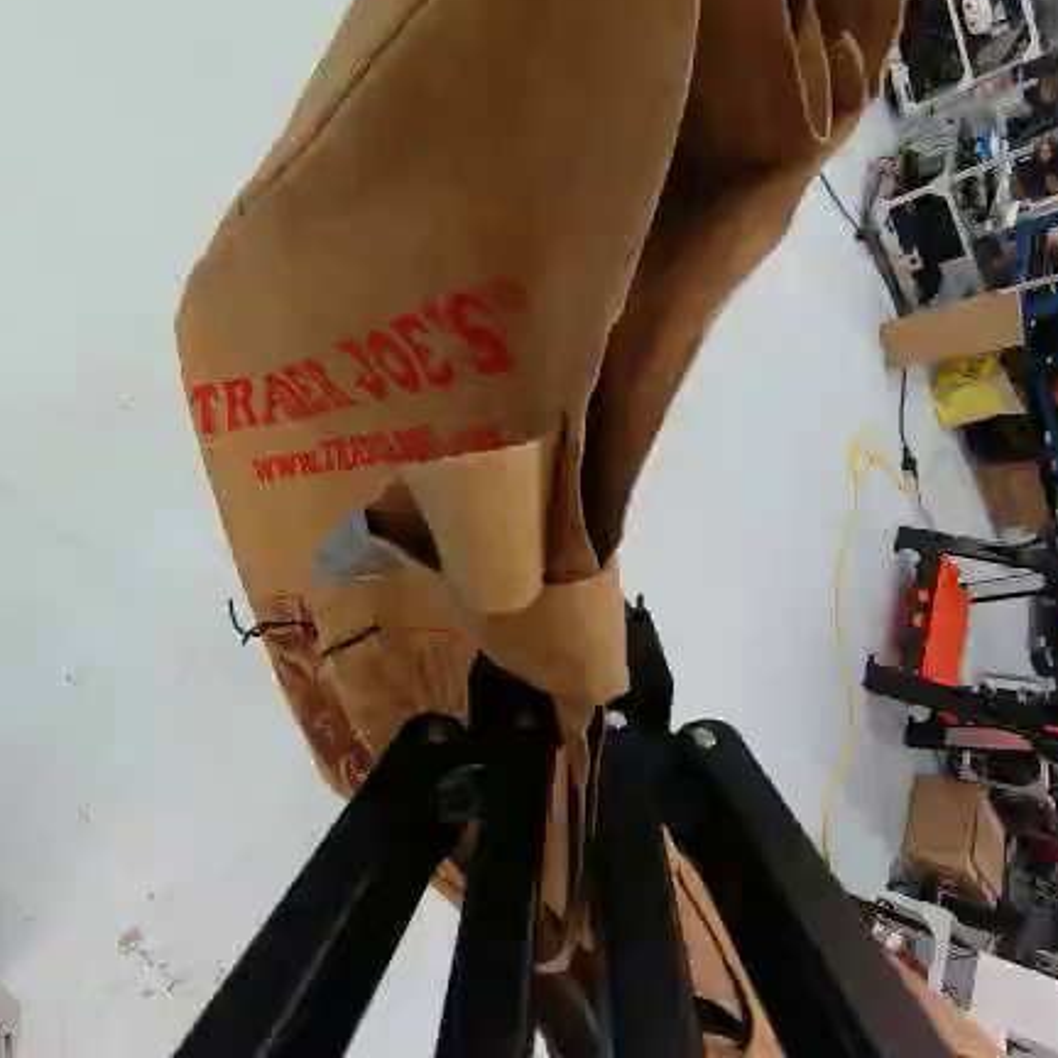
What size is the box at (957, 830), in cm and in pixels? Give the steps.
Real size ≈ 37.0 cm
Endpoints: (950, 882), (965, 783)
Size in the image = √((965 - 950)² + (882 - 783)²) = 100 px
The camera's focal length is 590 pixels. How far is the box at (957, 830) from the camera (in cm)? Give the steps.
Depth = focal length × real size / size in the image = 590 × 37.0 / 100 = 218.3 cm
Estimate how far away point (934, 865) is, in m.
2.21
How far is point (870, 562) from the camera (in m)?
2.25
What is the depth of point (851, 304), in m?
2.34
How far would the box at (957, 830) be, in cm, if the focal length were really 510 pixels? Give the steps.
Depth = focal length × real size / size in the image = 510 × 37.0 / 100 = 188.7 cm
